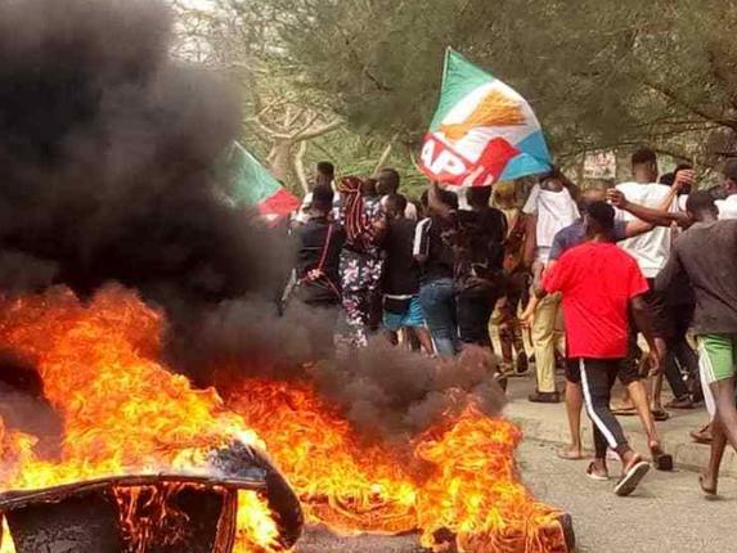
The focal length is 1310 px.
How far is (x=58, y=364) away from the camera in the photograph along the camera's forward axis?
223 inches

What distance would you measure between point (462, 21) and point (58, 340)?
738 centimetres

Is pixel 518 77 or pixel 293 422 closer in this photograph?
pixel 293 422

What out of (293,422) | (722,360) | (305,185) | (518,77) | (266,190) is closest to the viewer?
(293,422)

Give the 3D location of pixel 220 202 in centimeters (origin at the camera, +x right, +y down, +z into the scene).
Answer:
(-77, -38, 677)

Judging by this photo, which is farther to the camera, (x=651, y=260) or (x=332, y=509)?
(x=651, y=260)

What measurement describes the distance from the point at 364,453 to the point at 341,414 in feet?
0.70

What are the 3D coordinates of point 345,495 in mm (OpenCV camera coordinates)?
(-109, 1031, 6159)

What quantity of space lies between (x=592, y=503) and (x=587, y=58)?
202 inches

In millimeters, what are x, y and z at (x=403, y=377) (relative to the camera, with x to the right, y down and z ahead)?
(172, 499, 6481)

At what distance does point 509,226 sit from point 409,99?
2.04 meters

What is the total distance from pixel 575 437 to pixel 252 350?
3572 mm

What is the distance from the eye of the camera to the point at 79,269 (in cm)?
623

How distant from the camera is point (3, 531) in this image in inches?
183

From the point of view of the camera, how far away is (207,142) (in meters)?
6.47

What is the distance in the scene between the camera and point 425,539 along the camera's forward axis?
6046 mm

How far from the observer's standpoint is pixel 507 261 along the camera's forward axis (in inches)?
454

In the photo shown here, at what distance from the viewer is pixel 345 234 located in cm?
1089

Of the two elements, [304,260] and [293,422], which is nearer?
[293,422]

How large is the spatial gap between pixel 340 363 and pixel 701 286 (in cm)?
271

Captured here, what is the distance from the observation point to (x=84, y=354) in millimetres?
5656

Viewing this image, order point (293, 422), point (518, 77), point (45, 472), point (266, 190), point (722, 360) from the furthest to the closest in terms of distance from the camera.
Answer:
point (518, 77) > point (266, 190) > point (722, 360) > point (293, 422) > point (45, 472)

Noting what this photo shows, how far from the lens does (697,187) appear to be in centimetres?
1440
